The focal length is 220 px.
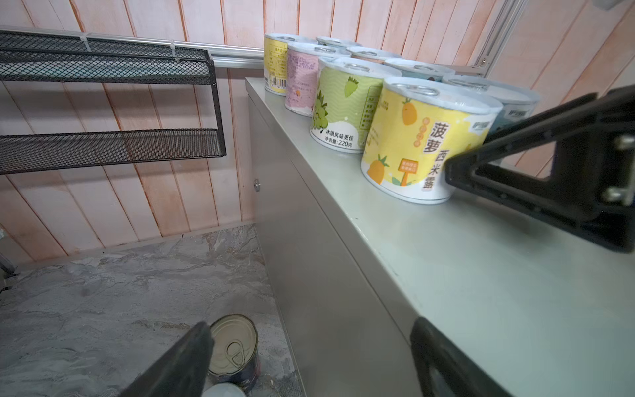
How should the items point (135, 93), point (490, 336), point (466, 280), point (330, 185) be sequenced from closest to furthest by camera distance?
point (490, 336) → point (466, 280) → point (330, 185) → point (135, 93)

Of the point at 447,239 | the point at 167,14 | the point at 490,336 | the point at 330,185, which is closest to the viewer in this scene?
the point at 490,336

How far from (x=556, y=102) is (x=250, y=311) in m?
0.85

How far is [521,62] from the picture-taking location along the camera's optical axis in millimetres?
589

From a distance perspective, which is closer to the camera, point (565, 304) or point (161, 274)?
point (565, 304)

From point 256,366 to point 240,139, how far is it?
1.396ft

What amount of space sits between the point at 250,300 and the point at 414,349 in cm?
42.2

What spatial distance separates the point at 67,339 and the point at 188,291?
0.611 feet

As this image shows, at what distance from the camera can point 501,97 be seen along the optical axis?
0.554 feet

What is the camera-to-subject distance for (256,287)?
1.575 feet

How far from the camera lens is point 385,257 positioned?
0.389ft

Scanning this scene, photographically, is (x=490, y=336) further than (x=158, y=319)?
No

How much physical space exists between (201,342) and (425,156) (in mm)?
149

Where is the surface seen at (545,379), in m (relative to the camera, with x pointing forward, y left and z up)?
(0.084, -0.088, -0.061)

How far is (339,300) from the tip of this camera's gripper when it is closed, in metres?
0.08

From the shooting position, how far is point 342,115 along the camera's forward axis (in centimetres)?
19.2

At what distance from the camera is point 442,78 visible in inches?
8.30

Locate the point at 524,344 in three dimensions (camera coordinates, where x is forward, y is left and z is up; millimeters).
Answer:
(92, -89, -54)

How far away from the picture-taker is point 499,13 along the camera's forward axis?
592mm

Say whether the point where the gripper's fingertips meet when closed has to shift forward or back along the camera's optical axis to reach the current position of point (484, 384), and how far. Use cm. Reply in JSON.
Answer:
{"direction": "back", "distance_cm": 3.4}

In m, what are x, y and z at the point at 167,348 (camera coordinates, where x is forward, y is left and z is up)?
(0.380, 0.245, -0.229)

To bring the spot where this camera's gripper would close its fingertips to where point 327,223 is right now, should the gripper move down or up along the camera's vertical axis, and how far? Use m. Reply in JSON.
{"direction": "up", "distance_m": 0.038}

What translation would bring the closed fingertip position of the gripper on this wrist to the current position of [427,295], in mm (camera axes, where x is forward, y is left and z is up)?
(10, -55, 11)

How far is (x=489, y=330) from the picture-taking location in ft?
0.31

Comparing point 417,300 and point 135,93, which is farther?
point 135,93

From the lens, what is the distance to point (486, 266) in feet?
0.40

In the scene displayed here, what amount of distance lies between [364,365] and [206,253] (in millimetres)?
476
